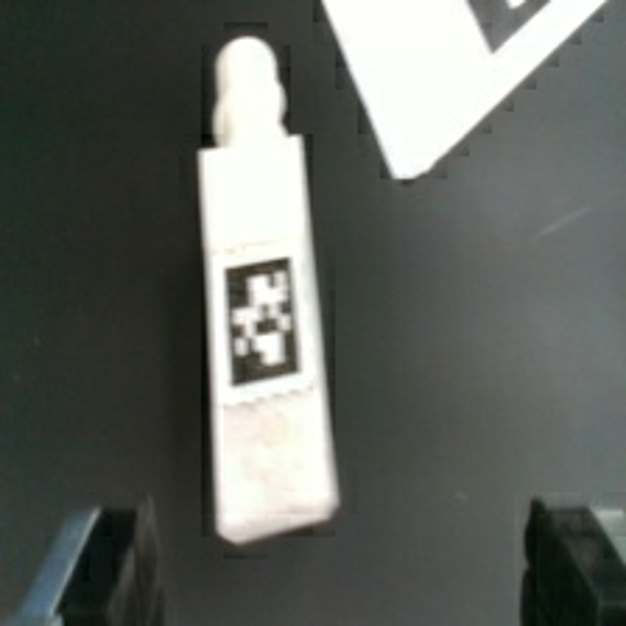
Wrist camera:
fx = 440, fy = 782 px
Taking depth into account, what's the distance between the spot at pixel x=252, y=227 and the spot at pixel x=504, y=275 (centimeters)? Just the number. 9.4
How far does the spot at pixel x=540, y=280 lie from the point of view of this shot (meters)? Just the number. 0.164
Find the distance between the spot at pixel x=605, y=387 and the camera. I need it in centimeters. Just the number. 15.7
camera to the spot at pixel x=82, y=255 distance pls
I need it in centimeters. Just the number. 15.9
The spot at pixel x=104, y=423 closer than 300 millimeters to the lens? Yep
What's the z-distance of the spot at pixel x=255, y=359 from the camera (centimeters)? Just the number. 12.3
